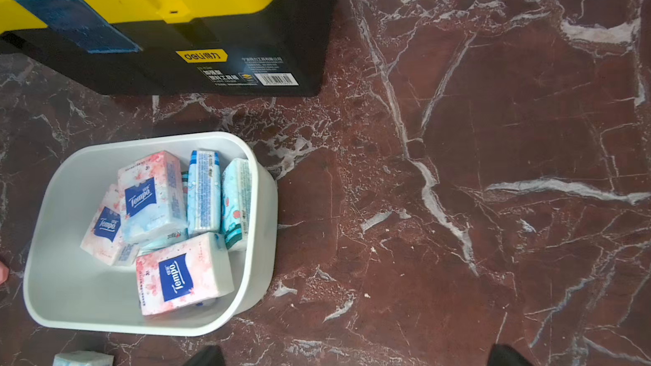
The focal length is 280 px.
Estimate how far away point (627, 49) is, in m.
0.261
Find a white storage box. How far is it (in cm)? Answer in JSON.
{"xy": [80, 294], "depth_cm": 29.8}
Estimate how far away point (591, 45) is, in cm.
26.9
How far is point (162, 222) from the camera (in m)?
0.260
